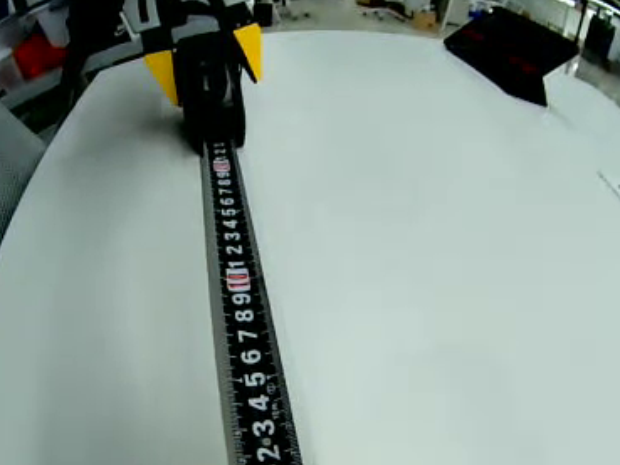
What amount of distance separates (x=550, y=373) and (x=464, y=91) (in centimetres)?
33.7

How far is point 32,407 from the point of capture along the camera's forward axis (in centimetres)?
12.1

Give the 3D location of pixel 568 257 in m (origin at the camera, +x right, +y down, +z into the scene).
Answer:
(0.182, 0.006, 0.202)

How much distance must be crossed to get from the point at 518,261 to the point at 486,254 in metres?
0.024

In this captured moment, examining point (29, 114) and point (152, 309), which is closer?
point (152, 309)

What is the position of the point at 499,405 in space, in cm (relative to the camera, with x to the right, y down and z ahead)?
(9.1, 7.4, 13.4)

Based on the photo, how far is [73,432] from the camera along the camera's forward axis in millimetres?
116

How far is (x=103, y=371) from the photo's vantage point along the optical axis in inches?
5.45

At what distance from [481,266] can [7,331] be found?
28.5 cm

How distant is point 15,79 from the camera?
0.862 meters

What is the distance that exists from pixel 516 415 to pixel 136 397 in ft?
0.581

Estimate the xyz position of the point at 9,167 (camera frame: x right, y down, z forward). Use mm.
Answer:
(-295, -88, 263)

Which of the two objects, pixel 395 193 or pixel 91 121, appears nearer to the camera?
pixel 395 193

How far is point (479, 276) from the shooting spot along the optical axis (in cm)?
18.6

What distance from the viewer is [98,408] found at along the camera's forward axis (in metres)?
0.125

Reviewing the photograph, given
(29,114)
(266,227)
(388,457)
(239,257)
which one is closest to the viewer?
(388,457)

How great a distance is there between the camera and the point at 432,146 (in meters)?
0.276

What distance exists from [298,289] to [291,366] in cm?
4.1

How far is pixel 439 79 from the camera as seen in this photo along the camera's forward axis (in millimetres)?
393

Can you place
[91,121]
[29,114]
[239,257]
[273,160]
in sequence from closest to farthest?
[239,257]
[273,160]
[91,121]
[29,114]

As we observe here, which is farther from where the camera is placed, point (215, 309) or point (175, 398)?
point (215, 309)

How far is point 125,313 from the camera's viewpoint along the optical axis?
162mm

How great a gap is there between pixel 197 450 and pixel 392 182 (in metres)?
0.199
